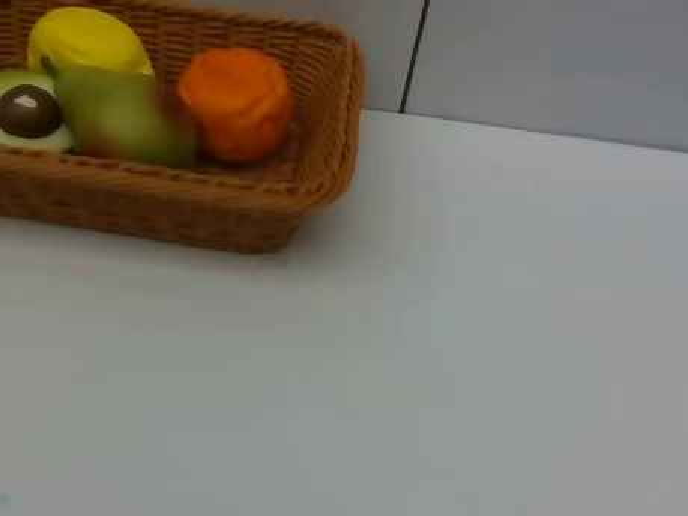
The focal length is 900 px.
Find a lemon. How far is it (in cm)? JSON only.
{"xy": [71, 36], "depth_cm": 55.9}
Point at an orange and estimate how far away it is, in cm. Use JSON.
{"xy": [238, 90], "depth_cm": 54.9}
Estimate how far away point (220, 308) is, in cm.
52.0
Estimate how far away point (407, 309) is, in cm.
53.2
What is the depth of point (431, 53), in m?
0.635
